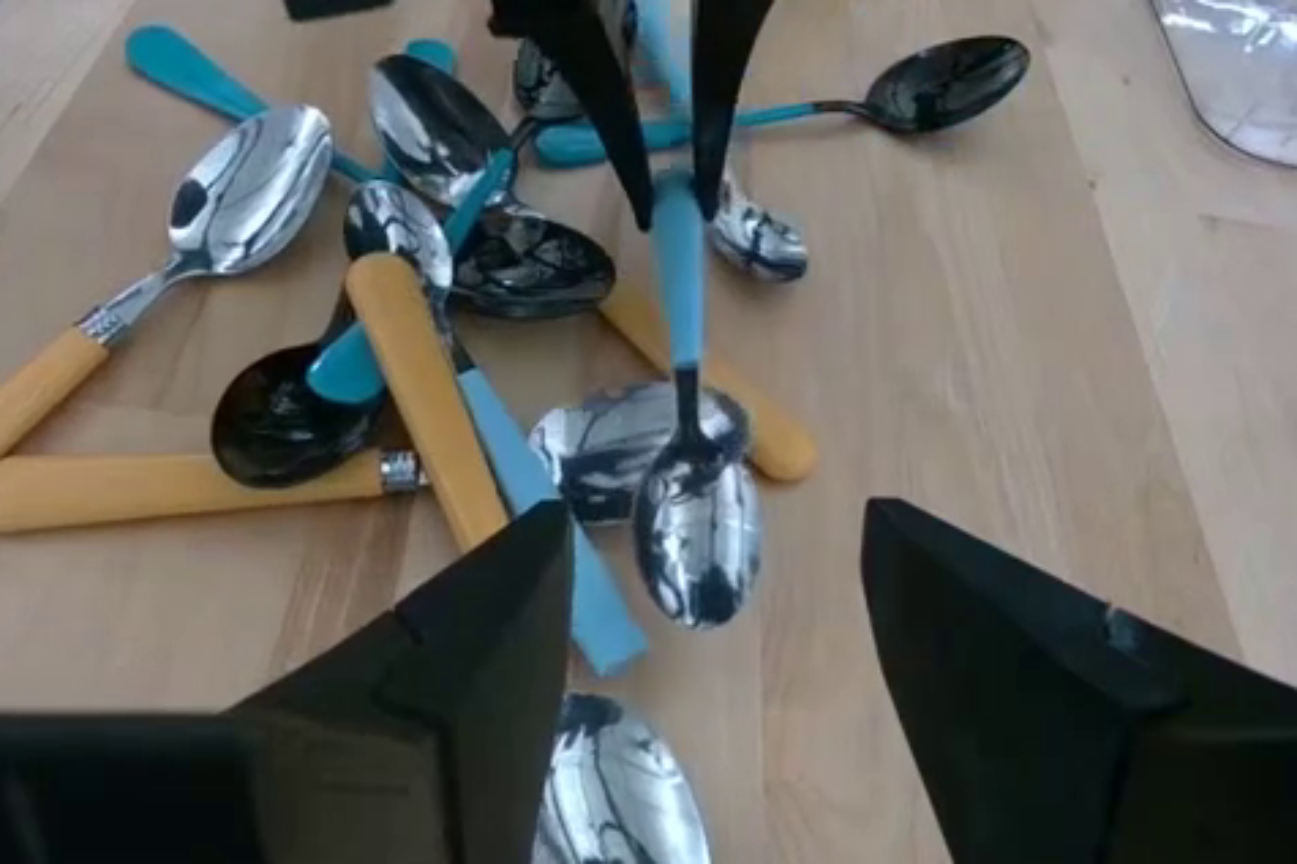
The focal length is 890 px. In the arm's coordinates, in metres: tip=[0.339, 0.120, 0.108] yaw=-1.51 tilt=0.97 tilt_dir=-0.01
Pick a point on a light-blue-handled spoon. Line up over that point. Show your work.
Light-blue-handled spoon: at (677, 295)
Where the gripper would land: (623, 735)
Offset right in the picture ~ 0.011 m
Offset up in the picture ~ 0.108 m
Picture right, in the arm's axes = (cos(yaw), sin(yaw)) = (cos(-1.51), sin(-1.51)) = (0.061, -0.998)
Picture up, in the arm's axes = (-sin(yaw), cos(yaw)) = (0.998, 0.061)
Move = offset right * picture right + offset up * picture up = 0.011 * (0.061, -0.998) + 0.108 * (0.998, 0.061) = (0.108, -0.004) m
Goal = tip + move = (0.339, 0.120) + (0.108, -0.004) = (0.447, 0.116) m
Length of the move = sqrt(0.108**2 + (-0.004)**2) = 0.108 m
Lined up before the move (within 0.02 m)? 0.108 >= 0.02, so no
